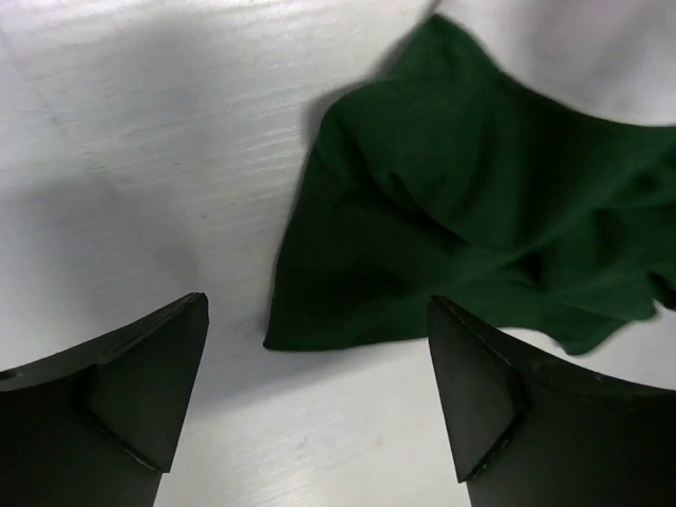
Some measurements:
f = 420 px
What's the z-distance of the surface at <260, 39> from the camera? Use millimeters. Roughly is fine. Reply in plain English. Estimated at 118 mm.
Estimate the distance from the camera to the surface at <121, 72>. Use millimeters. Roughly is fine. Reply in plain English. Around 111 mm.
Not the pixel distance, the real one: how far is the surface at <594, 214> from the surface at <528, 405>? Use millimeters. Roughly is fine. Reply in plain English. My estimate is 112 mm.
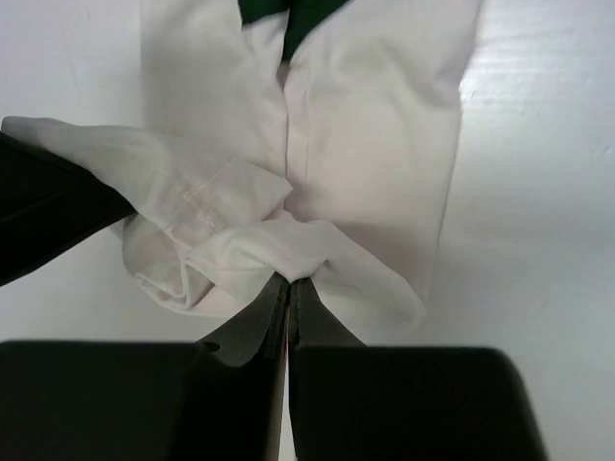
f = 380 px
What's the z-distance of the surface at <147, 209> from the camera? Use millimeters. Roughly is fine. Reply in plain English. Estimated at 183 mm.
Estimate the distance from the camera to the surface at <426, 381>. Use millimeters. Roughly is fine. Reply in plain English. Around 32 mm.
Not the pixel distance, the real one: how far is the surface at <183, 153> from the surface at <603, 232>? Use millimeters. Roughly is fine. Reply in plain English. My estimate is 238 mm.
